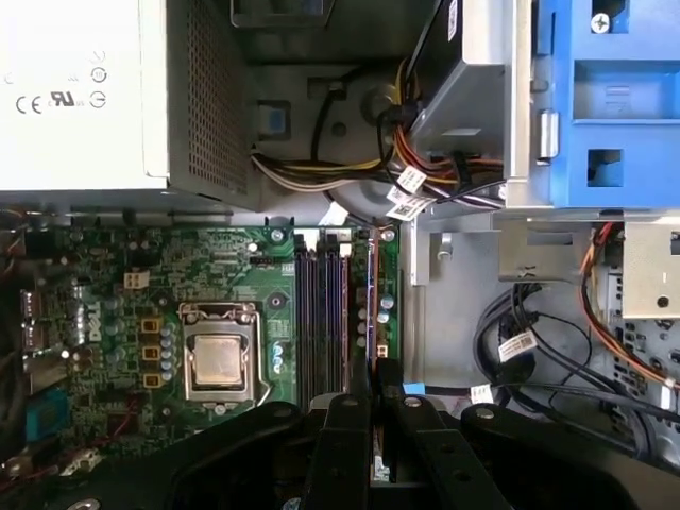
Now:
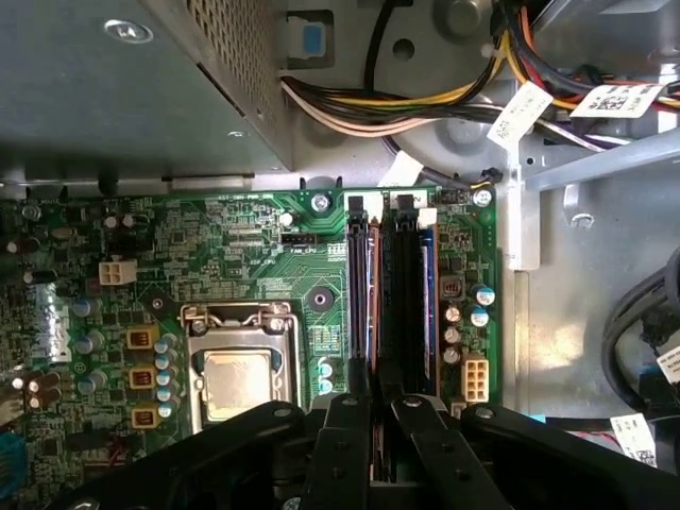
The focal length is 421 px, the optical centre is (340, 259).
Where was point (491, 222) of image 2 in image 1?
[394, 252]
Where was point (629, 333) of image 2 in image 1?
[491, 329]
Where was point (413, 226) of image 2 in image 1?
[337, 255]
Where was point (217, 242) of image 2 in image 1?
[205, 260]
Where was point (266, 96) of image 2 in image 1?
[238, 175]
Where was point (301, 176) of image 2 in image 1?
[265, 215]
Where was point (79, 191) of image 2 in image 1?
[108, 221]
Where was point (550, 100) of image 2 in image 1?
[425, 177]
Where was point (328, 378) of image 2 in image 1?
[280, 356]
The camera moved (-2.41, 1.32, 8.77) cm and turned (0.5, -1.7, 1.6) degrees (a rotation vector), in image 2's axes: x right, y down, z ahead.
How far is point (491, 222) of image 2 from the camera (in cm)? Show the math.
Match in image 1: (394, 252)
Lens distortion: small
With the camera's turn undone = (394, 252) rotated by (-0.5, 1.7, -1.6) degrees = (407, 254)
Disparity in x = 407 - 491 = -84 px
Pixels from centre = 407 - 340 = 67 px
Depth = (focal length * move right - pixels from centre * move ahead) / disparity = (421 * (-2.41) - 67 * 8.77) / (-84) = (-1014.61 - 587.59) / (-84) = -1602.2 / (-84) = 19.1 cm
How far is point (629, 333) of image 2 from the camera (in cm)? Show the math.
Match in image 1: (491, 329)
Lens distortion: small
With the camera's turn undone = (491, 329) rotated by (-0.5, 1.7, -1.6) degrees = (507, 329)
Disparity in x = 507 - 629 = -122 px
Pixels from centre = 507 - 340 = 167 px
Depth = (focal length * move right - pixels from centre * move ahead) / disparity = (421 * (-2.41) - 167 * 8.77) / (-122) = (-1014.61 - 1464.59) / (-122) = -2479.2 / (-122) = 20.3 cm
